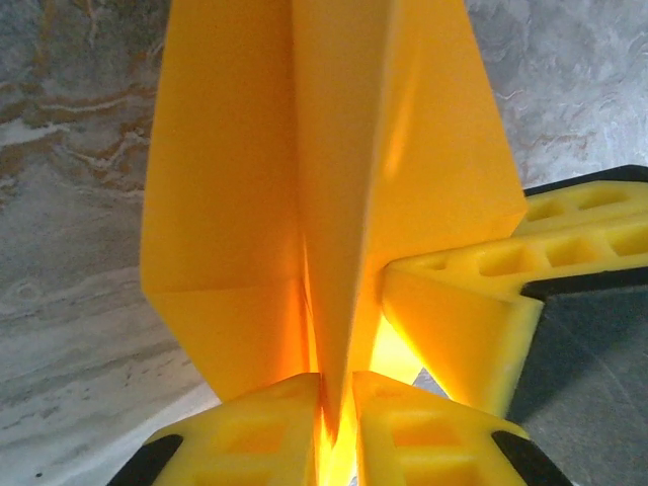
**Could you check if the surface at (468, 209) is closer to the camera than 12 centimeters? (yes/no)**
yes

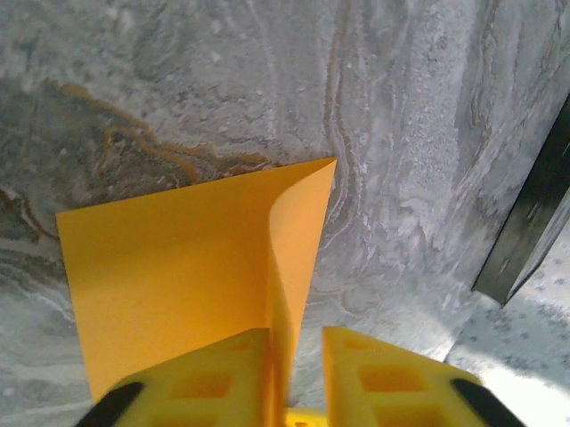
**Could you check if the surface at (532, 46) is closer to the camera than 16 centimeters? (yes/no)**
no

